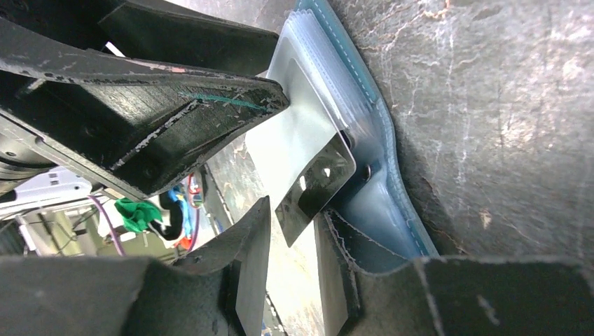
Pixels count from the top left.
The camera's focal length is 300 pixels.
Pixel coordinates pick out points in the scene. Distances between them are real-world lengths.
- Tell me how far it is between pixel (200, 73) and pixel (247, 281). Reply in plain English.
- The vector from pixel (200, 73) to pixel (247, 281) has a length of 7.8 cm.
- Tell me how far it is between pixel (263, 54) and pixel (340, 29). Reply in plain English.
- The vector from pixel (263, 54) to pixel (340, 29) has a length of 5.8 cm.
- Tell me how far it is between pixel (536, 181) and pixel (54, 62). Reply in plain English.
- The vector from pixel (536, 181) to pixel (54, 62) has a length of 14.2 cm.
